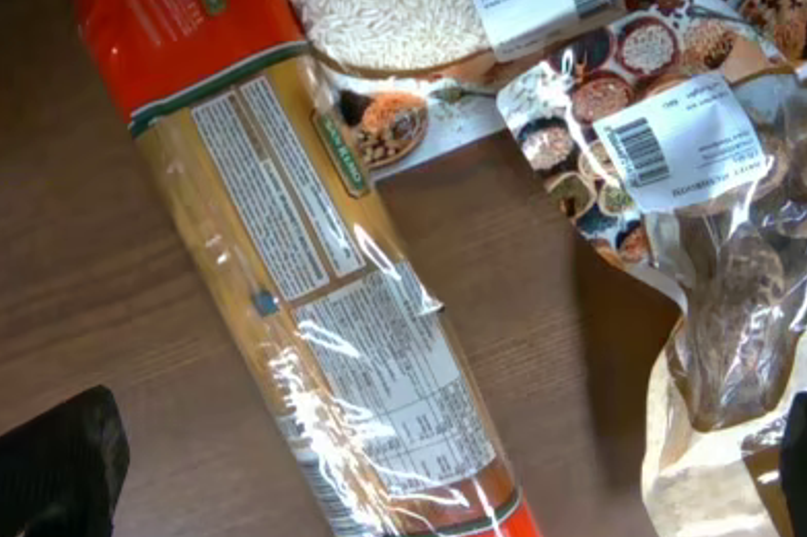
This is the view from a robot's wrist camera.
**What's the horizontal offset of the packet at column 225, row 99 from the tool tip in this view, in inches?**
Left: 3.1 inches.

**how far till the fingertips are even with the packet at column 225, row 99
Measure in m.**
0.141 meters.

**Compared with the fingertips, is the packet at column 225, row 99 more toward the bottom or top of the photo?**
Top.

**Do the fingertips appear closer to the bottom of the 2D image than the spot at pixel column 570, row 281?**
Yes.

